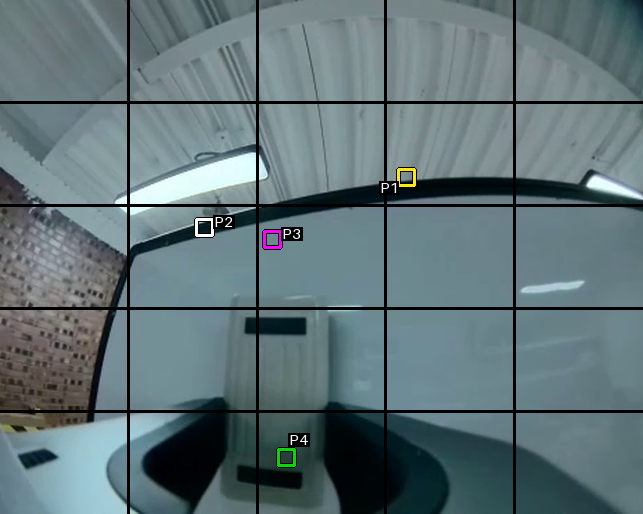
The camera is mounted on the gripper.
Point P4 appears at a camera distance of 7 cm.
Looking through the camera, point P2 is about 18 cm away.
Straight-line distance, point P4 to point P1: 190 cm.
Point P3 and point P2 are 8 cm apart.
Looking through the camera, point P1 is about 168 cm away.
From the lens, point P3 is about 16 cm away.
